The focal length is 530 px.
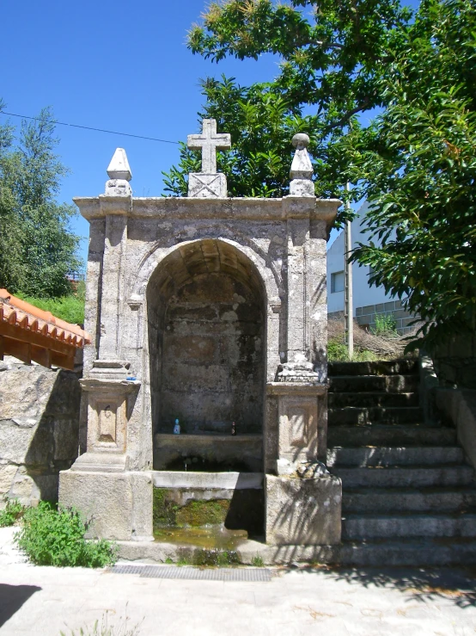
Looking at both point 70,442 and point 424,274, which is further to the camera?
point 70,442

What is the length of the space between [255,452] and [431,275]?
3004 millimetres

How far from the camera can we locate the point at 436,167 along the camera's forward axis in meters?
4.88

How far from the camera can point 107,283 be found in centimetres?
564

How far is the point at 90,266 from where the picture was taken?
5801 millimetres

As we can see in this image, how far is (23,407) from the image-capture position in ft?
21.0

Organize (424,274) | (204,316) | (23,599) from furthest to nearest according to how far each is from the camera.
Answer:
(204,316) > (424,274) > (23,599)

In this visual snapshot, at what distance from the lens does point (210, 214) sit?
19.1 ft

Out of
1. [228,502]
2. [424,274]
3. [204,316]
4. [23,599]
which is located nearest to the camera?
[23,599]

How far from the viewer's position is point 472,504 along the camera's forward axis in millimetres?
5547

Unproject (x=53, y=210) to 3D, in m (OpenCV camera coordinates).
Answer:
(-6.74, -3.92, 19.53)

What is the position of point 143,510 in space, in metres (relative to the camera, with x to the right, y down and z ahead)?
(-0.95, 1.94, 5.39)

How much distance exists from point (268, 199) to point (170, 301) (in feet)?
6.98

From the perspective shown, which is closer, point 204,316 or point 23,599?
point 23,599

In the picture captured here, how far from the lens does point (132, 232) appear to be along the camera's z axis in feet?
19.1

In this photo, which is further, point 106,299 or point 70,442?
point 70,442

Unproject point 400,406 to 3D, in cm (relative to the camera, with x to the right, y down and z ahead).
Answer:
(242, 132, 795)

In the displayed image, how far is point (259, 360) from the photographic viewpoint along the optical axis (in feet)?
23.0

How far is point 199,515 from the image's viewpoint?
572cm

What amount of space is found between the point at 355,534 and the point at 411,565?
1.85 feet

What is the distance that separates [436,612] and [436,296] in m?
2.47

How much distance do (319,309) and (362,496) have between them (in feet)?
6.46

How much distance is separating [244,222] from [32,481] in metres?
3.89
